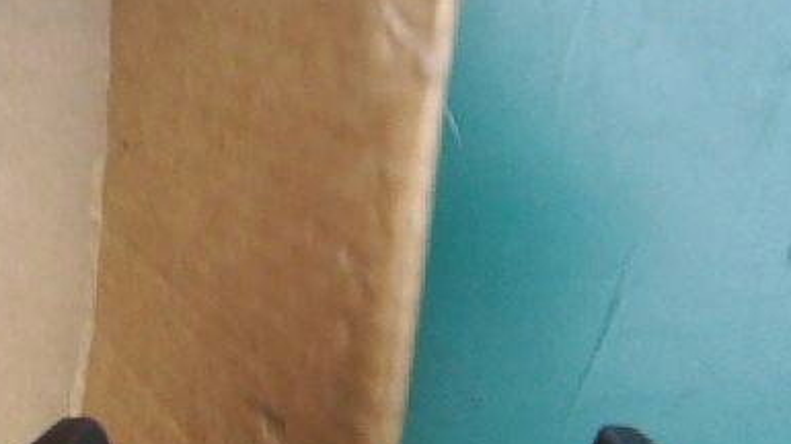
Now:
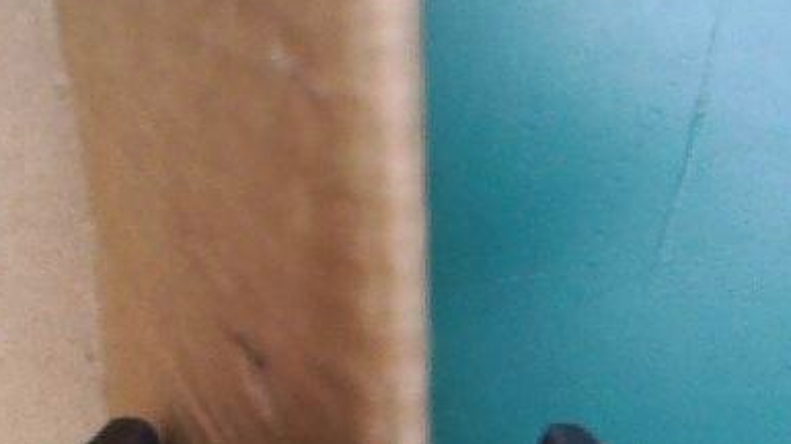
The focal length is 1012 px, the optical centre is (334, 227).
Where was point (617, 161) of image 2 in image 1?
[553, 329]
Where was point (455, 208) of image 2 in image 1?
[430, 345]
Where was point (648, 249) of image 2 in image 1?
[569, 398]
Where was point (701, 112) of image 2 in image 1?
[618, 303]
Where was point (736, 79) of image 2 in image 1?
[645, 284]
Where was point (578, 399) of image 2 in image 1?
out of view
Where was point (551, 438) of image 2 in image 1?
on the gripper
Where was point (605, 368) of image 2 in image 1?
out of view
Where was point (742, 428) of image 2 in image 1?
out of view
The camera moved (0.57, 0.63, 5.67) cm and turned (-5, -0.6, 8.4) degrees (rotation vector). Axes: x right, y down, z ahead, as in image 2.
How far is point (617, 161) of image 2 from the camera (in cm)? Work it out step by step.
Match in image 1: (553, 329)
Lens distortion: small
Without the rotation = (553, 329) rotated by (5, 0.6, -8.4) degrees = (569, 207)
Disparity in x = 569 - 617 = -48 px
Pixels from centre = 569 - 334 = 235 px
Depth = (focal length * move right - pixels from centre * move ahead) / disparity = (1012 * 0.57 - 235 * 5.67) / (-48) = (576.84 - 1332.45) / (-48) = -755.61 / (-48) = 15.7 cm
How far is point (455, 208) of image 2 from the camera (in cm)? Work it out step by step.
Match in image 1: (430, 345)
Lens distortion: small
Without the rotation = (430, 345) rotated by (5, 0.6, -8.4) degrees = (450, 241)
Disparity in y = 241 - 208 = 33 px
Pixels from centre = 241 - 227 = 14 px
Depth = (focal length * move down - pixels from centre * move ahead) / disparity = (1012 * 0.63 - 14 * 5.67) / 33 = (637.56 - 79.38) / 33 = 558.18 / 33 = 16.9 cm
